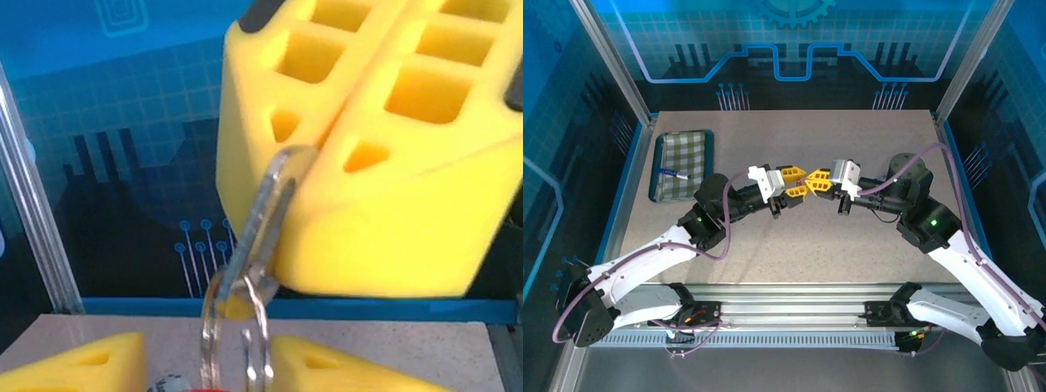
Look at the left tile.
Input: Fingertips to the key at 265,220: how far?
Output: 0.04 meters
